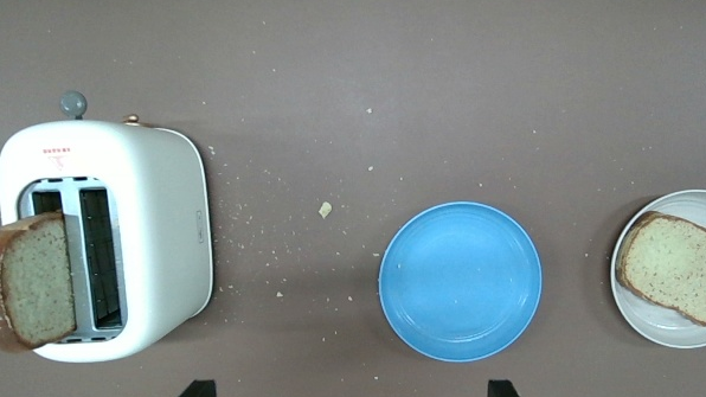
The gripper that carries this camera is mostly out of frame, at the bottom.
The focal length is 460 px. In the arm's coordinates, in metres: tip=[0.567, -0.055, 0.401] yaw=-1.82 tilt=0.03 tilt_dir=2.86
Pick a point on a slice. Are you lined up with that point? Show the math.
Slice: pixel (38, 317)
Spot straight below the gripper: (375, 226)
Error right in the picture ≈ -0.272 m
Error up in the picture ≈ -0.038 m
Picture right, in the arm's axes = (cos(yaw), sin(yaw)) = (cos(-1.82), sin(-1.82)) = (-0.247, -0.969)
Picture up, in the arm's axes = (-sin(yaw), cos(yaw)) = (0.969, -0.247)
Move = error right * picture right + error up * picture up = -0.272 * (-0.247, -0.969) + (-0.038) * (0.969, -0.247) = (0.030, 0.273) m
New position = tip + move = (0.567, -0.055) + (0.030, 0.273) = (0.597, 0.218) m
Distance to move = sqrt(0.030^2 + 0.273^2) = 0.275 m
Lined up (within 0.02 m)? 0.275 >= 0.02, so no
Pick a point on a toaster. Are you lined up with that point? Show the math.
Toaster: pixel (124, 181)
Spot straight below the gripper: (375, 226)
Error right in the picture ≈ -0.216 m
Error up in the picture ≈ 0.068 m
Picture right, in the arm's axes = (cos(yaw), sin(yaw)) = (cos(-1.82), sin(-1.82)) = (-0.247, -0.969)
Picture up, in the arm's axes = (-sin(yaw), cos(yaw)) = (0.969, -0.247)
Move = error right * picture right + error up * picture up = -0.216 * (-0.247, -0.969) + 0.068 * (0.969, -0.247) = (0.119, 0.193) m
New position = tip + move = (0.567, -0.055) + (0.119, 0.193) = (0.686, 0.138) m
Distance to move = sqrt(0.119^2 + 0.193^2) = 0.227 m
Lined up (within 0.02 m)? 0.227 >= 0.02, so no
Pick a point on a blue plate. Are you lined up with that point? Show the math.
Blue plate: pixel (462, 270)
Spot straight below the gripper: (375, 226)
Error right in the picture ≈ 0.107 m
Error up in the picture ≈ -0.057 m
Picture right, in the arm's axes = (cos(yaw), sin(yaw)) = (cos(-1.82), sin(-1.82)) = (-0.247, -0.969)
Picture up, in the arm's axes = (-sin(yaw), cos(yaw)) = (0.969, -0.247)
Move = error right * picture right + error up * picture up = 0.107 * (-0.247, -0.969) + (-0.057) * (0.969, -0.247) = (-0.082, -0.090) m
New position = tip + move = (0.567, -0.055) + (-0.082, -0.090) = (0.485, -0.145) m
Distance to move = sqrt((-0.082)^2 + (-0.090)^2) = 0.122 m
Lined up (within 0.02 m)? 0.122 >= 0.02, so no
